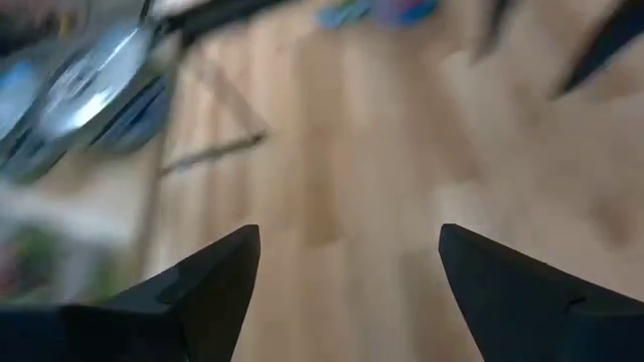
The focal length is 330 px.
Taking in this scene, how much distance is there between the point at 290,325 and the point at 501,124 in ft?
0.828

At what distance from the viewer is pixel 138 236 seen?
175 millimetres

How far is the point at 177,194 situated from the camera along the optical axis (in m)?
0.382

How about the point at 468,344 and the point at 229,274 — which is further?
the point at 468,344

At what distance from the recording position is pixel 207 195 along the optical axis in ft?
1.200

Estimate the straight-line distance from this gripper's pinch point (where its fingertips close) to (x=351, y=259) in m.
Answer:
0.176

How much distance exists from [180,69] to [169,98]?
1.089 ft

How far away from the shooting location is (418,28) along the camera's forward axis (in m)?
0.369

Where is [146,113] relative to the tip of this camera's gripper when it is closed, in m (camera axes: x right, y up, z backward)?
(-0.118, 0.062, -0.087)

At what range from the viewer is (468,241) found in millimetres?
90

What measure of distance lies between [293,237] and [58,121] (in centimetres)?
19.4

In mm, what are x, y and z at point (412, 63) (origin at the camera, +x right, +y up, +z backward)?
(95, 129, -350)

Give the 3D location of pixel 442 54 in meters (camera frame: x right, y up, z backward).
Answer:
(0.124, 0.136, -0.342)

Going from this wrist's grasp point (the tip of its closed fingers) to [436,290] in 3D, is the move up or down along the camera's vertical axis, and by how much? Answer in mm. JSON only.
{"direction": "down", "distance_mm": 61}

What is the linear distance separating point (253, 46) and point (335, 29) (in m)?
0.124

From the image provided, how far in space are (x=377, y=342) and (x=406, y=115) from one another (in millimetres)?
208

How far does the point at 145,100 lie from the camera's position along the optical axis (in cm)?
19.4

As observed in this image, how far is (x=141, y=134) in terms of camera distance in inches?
7.91

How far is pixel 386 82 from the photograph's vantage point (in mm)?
350

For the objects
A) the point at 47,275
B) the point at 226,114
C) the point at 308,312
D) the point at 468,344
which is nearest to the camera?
the point at 47,275

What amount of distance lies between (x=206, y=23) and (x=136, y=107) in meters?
0.391

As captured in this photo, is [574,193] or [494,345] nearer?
[494,345]

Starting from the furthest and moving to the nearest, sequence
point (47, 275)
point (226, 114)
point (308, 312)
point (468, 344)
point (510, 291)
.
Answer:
point (226, 114) > point (308, 312) > point (468, 344) > point (47, 275) > point (510, 291)

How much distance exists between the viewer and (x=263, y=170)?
355mm

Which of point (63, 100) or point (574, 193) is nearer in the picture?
point (63, 100)

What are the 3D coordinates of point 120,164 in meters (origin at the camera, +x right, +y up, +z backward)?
(-0.129, 0.012, -0.205)

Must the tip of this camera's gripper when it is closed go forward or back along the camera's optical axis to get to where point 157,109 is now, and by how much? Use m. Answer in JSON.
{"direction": "forward", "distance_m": 0.093}
